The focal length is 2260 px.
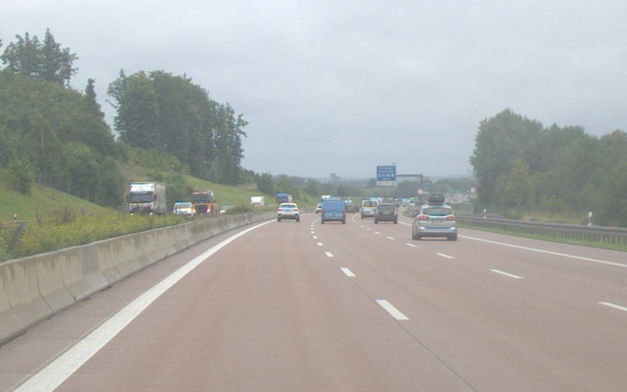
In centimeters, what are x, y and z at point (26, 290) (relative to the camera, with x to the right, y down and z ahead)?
(-326, 107, 2572)

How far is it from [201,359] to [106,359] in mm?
935

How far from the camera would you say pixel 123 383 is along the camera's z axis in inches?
735

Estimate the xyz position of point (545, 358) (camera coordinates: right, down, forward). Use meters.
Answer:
(2.29, 1.60, 22.39)

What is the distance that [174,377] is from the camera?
1946 cm

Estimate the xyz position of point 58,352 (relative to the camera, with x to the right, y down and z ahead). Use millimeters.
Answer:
(-2543, 1550, 22491)

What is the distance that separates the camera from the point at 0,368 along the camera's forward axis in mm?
20207

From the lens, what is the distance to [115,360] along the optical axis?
70.1 feet

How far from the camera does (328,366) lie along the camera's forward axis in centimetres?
2088

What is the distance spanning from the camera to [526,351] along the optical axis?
922 inches

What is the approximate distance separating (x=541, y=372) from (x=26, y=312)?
7.02m

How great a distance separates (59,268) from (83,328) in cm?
347

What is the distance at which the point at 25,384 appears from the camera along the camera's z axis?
60.7ft

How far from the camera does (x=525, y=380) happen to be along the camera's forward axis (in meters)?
19.7

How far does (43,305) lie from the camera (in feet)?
88.7

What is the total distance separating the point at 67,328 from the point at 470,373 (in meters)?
7.71

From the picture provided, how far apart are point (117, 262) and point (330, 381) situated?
2160 centimetres
